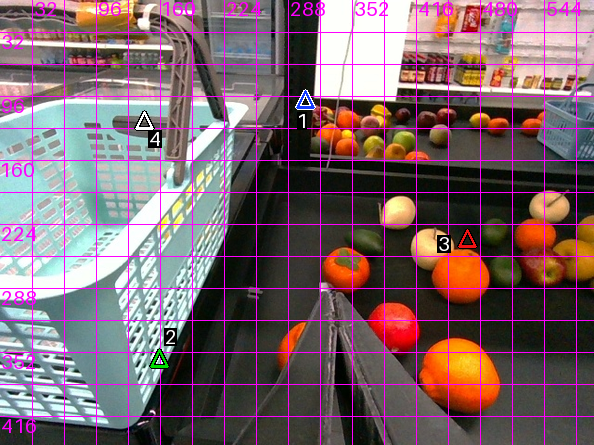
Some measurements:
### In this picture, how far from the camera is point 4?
Looks like 50.3 cm.

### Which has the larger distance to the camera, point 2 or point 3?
Point 3 is more distant.

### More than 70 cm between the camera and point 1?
yes

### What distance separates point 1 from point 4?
My estimate is 53.0 cm.

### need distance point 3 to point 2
Approximately 73.6 cm.

